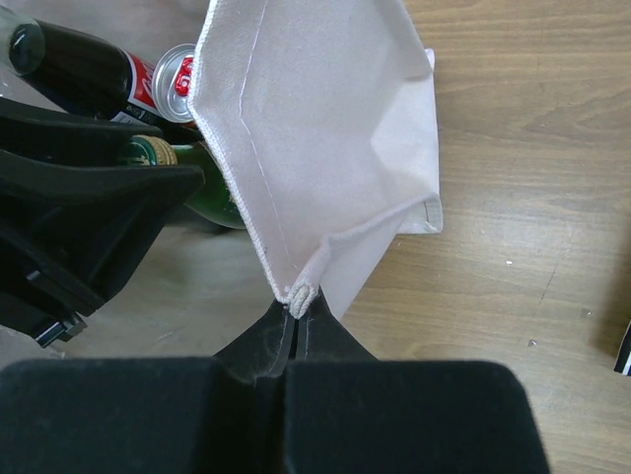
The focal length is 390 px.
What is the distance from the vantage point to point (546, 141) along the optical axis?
311mm

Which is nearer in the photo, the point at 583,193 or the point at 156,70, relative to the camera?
the point at 156,70

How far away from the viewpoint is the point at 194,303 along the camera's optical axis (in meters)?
0.403

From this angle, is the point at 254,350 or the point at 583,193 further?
the point at 583,193

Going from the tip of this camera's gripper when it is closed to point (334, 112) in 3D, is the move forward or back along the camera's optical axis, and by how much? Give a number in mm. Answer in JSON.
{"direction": "forward", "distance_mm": 21}

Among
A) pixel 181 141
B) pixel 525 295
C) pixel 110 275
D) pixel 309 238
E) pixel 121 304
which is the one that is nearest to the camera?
pixel 309 238

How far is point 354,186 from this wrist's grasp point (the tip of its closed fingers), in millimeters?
58

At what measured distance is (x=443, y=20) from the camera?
335mm

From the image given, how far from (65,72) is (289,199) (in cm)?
18.0

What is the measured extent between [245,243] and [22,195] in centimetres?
26.3

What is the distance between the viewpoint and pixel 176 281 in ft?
1.345

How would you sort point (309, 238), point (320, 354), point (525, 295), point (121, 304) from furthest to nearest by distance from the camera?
1. point (121, 304)
2. point (525, 295)
3. point (309, 238)
4. point (320, 354)

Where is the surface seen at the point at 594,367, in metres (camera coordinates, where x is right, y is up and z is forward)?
(0.216, -0.101, 0.300)

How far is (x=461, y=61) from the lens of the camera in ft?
1.082

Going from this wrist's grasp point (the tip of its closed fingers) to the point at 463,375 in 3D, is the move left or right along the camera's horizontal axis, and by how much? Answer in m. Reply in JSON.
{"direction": "right", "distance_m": 0.018}

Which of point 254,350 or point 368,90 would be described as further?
point 368,90

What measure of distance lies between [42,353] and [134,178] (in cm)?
41.9

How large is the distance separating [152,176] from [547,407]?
0.336m

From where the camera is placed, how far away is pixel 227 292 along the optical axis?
0.392 m

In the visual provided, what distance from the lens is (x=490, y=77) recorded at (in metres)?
0.323

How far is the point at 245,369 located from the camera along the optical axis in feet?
0.230

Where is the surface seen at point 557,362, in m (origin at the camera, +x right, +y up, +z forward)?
(0.192, -0.099, 0.308)

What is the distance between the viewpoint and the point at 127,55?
25.3 cm

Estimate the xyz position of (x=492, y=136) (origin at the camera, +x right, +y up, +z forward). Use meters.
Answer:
(0.146, 0.086, 0.323)

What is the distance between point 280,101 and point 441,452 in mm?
131

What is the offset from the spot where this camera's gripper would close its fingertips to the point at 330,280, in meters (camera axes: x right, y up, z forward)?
(0.011, 0.004, -0.006)

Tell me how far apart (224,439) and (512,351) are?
32.8cm
